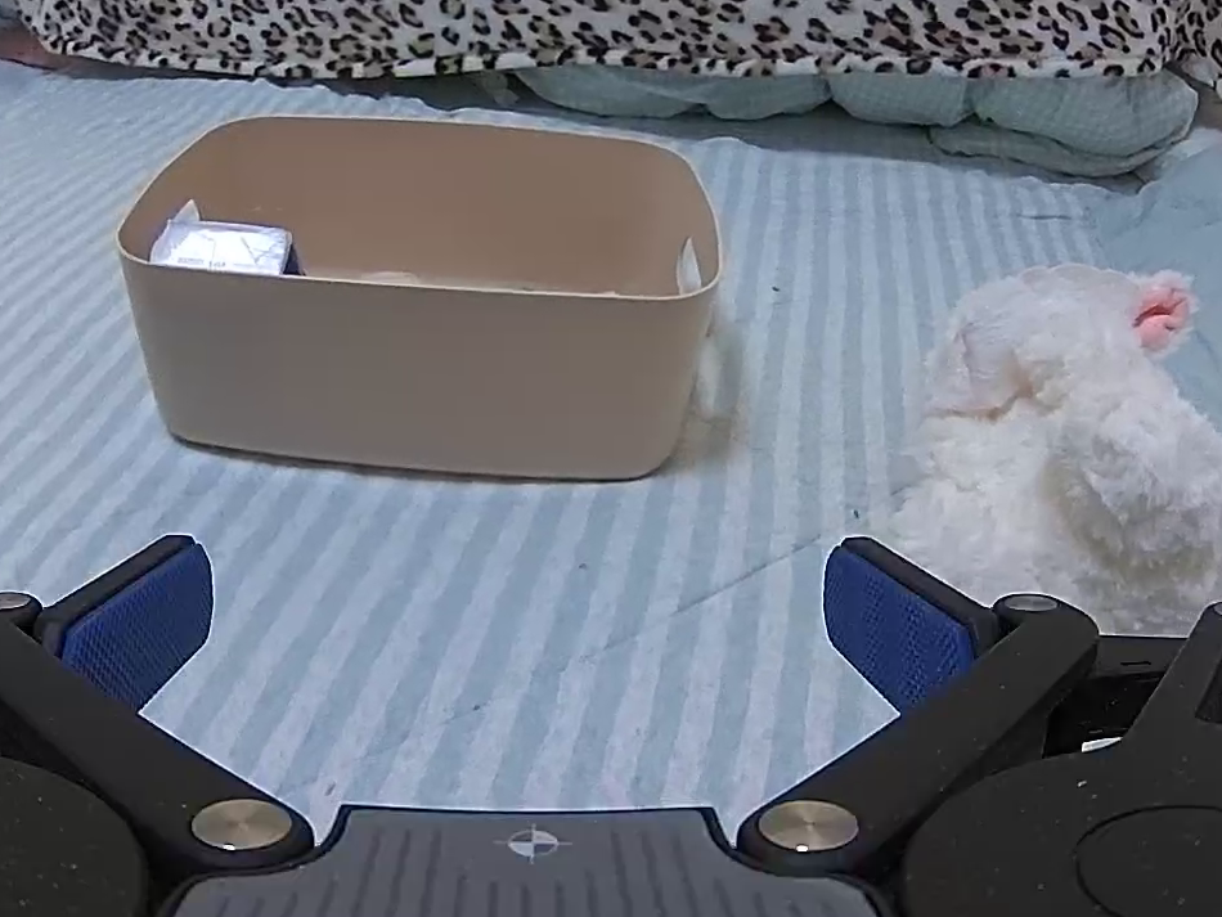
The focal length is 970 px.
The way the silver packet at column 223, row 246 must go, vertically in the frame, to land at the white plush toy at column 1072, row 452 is down.
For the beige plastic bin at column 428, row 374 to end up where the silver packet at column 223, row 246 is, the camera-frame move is 9.8 centimeters left, 6.1 centimeters up and 1.0 centimeters back.
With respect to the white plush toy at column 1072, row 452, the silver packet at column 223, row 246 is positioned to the left in the frame.
